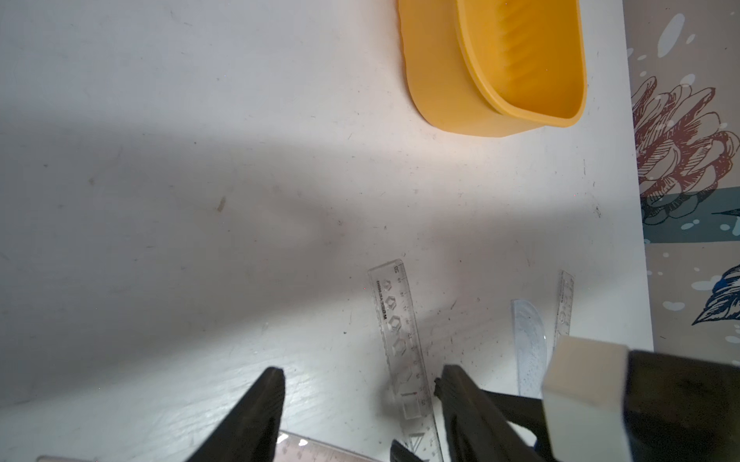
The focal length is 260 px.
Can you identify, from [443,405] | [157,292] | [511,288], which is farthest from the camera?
[511,288]

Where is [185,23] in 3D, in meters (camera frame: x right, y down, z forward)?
(-0.097, -0.102, 0.134)

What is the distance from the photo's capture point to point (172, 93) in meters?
0.130

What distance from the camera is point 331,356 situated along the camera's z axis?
0.549ft

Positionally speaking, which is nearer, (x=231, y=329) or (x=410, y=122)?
(x=231, y=329)

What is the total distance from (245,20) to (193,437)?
0.691 feet

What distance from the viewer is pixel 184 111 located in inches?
5.21

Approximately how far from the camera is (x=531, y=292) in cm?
29.0

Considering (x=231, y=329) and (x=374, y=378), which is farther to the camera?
(x=374, y=378)

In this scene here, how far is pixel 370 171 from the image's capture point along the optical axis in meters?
0.189

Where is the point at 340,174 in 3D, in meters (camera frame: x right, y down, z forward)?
(-0.020, -0.036, 0.176)

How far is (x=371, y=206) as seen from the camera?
0.616ft

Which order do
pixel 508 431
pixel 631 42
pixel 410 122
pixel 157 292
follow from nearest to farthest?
1. pixel 508 431
2. pixel 157 292
3. pixel 410 122
4. pixel 631 42

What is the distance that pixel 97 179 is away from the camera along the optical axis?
4.50 inches

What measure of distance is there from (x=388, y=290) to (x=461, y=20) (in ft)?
0.535

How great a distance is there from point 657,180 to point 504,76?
1.635 feet

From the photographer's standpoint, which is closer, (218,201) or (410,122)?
(218,201)

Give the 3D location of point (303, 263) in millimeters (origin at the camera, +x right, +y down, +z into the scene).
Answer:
(-41, 19, 161)

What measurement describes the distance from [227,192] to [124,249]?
1.98 inches

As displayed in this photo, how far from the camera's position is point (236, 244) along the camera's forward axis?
14.2 centimetres

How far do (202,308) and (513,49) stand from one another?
340mm

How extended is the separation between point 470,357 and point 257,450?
20.4 centimetres

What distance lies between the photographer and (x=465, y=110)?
18.6cm
